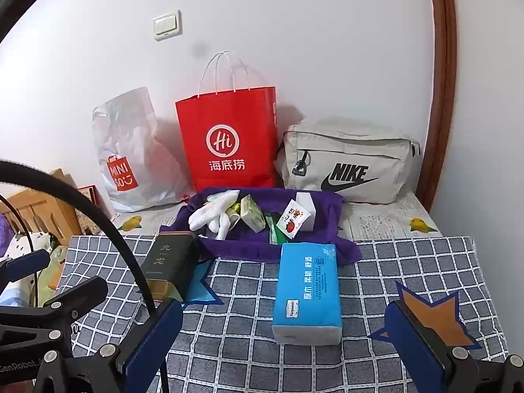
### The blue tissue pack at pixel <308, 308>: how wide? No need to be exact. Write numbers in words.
Nine centimetres.

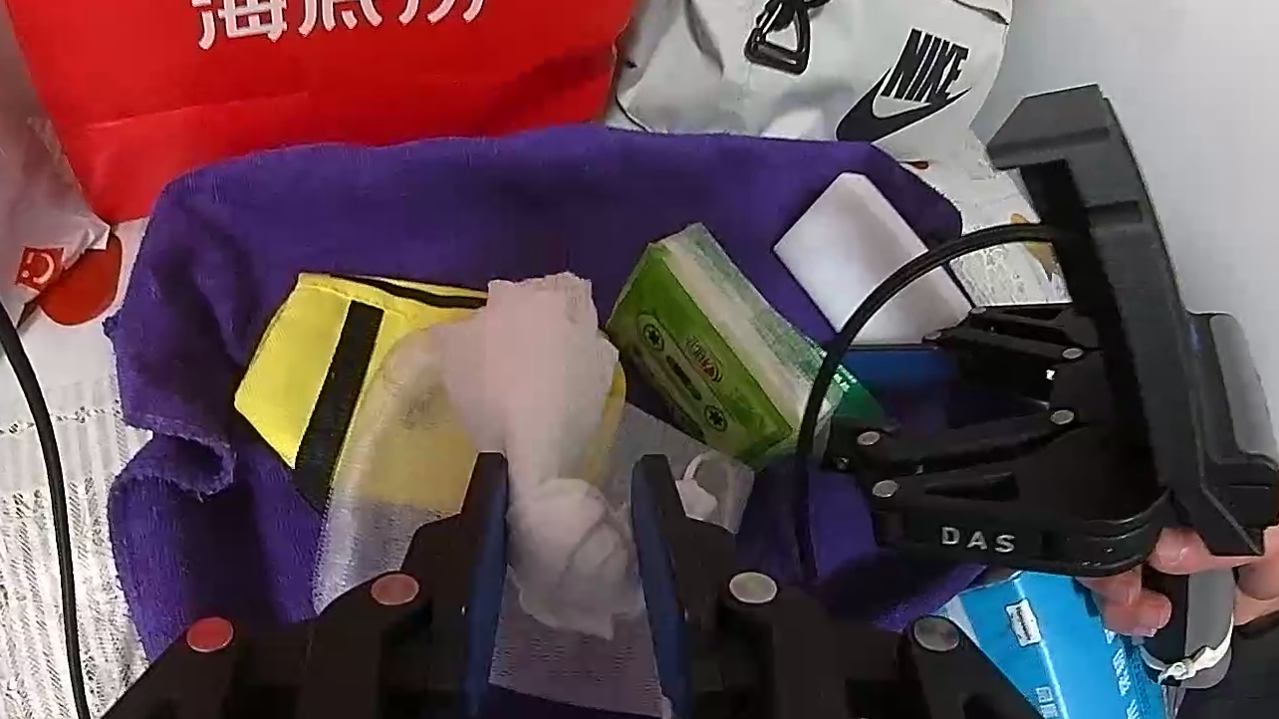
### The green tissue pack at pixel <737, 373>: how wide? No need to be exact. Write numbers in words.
Four centimetres.

